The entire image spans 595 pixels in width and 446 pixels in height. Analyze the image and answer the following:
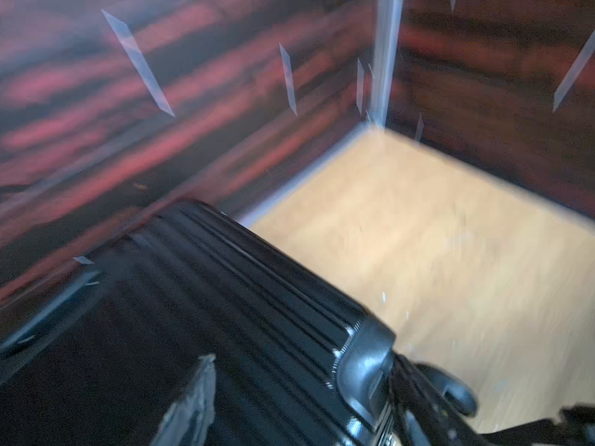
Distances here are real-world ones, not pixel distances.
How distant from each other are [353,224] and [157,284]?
388 millimetres

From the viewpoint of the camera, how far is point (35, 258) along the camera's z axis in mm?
339

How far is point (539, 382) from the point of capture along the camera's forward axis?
1.154 ft

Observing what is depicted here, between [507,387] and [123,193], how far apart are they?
61.2cm

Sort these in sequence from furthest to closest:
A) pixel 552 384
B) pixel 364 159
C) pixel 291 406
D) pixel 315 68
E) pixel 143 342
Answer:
pixel 364 159
pixel 315 68
pixel 552 384
pixel 143 342
pixel 291 406

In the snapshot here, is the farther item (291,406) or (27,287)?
(27,287)

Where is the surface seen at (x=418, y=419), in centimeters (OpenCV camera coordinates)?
(3.1, 4.8, 6.5)

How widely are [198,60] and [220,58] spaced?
0.03 meters

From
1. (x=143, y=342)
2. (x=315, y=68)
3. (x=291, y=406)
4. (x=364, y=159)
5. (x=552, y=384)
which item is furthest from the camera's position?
(x=364, y=159)

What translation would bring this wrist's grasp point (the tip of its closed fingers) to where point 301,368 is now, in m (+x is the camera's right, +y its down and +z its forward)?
(0.006, 0.058, 0.103)

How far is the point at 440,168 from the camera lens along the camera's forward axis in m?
0.60

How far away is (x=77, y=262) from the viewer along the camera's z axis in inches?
14.91

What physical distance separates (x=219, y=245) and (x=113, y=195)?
219mm

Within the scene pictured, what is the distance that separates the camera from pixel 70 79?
26.9cm

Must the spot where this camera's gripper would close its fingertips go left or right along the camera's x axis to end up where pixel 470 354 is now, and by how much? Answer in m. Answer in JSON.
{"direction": "right", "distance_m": 0.259}

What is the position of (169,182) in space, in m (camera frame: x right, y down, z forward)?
(-0.218, -0.065, 0.417)

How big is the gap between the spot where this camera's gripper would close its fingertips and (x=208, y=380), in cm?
3.0

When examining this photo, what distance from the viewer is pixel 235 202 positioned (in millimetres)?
547

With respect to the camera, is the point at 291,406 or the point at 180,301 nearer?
the point at 291,406

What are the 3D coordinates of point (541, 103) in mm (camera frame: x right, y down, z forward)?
(431, -199, 454)

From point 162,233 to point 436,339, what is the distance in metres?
0.42

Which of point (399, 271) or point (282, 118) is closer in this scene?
point (399, 271)

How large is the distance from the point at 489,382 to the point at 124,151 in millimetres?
595

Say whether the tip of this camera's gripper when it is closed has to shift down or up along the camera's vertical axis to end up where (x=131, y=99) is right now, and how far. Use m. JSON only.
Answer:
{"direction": "up", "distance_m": 0.201}

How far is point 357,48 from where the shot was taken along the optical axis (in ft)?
1.85

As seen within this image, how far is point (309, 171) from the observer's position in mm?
641

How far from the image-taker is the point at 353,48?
1.816 feet
